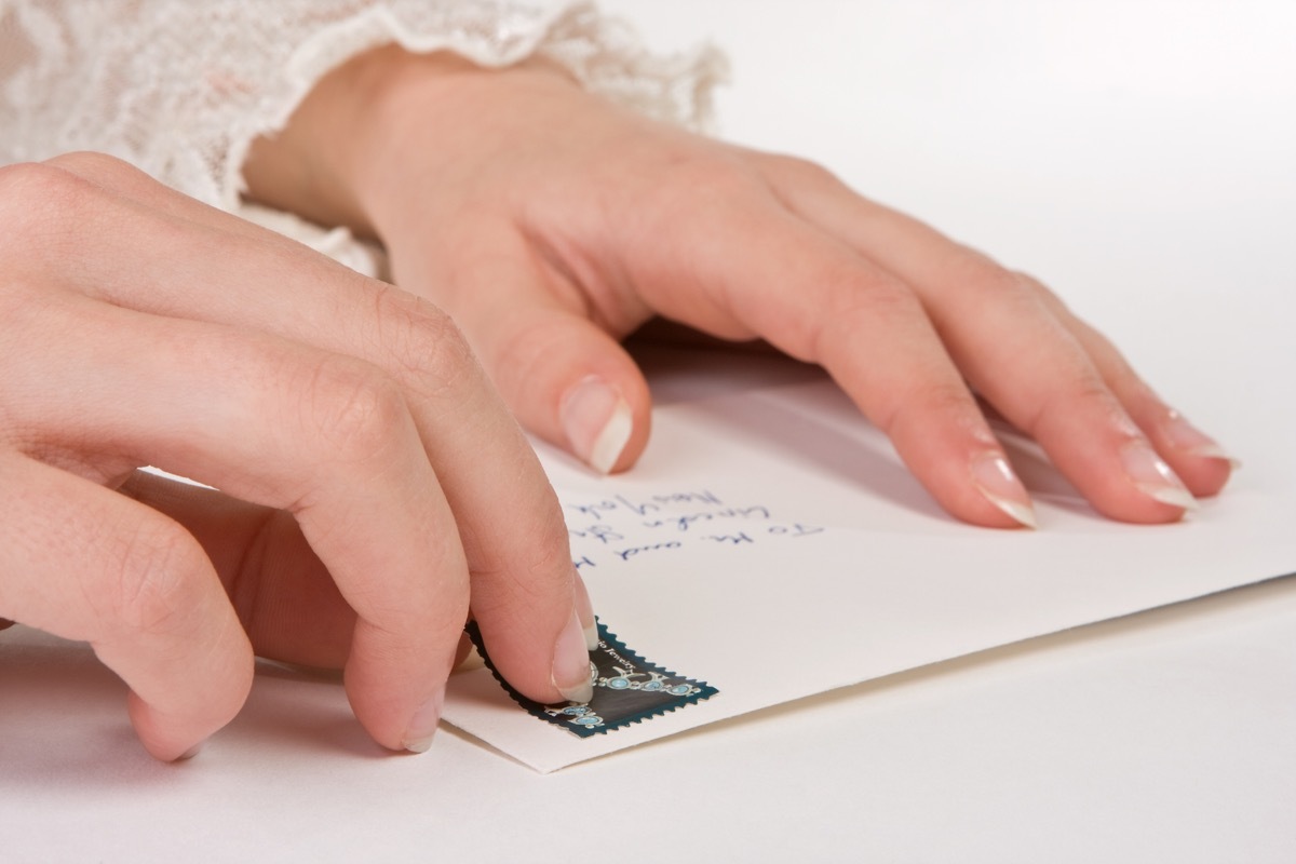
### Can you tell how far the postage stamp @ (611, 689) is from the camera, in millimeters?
342

